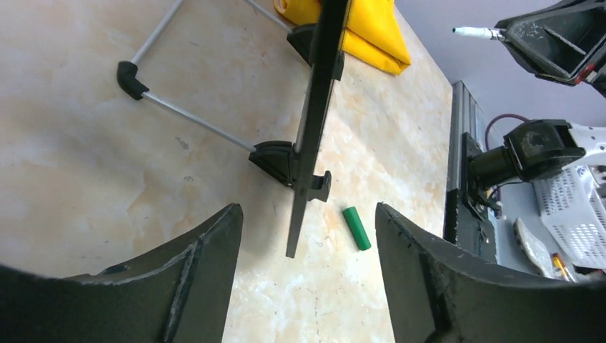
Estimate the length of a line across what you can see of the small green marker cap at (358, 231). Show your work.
Physical span ≈ 4.1 cm
Edges: (348, 208), (366, 249)
Span in pixels = sqrt((366 - 348)^2 + (249 - 208)^2) = 45 px
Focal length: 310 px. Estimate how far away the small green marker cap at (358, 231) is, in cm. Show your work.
Distance = focal length * physical span / span in pixels = 310 * 4.1 / 45 = 28.2 cm
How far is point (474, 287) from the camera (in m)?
0.061
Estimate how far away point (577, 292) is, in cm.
3.9
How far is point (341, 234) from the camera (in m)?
0.279
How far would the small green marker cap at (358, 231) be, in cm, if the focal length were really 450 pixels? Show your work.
Distance = focal length * physical span / span in pixels = 450 * 4.1 / 45 = 41.0 cm
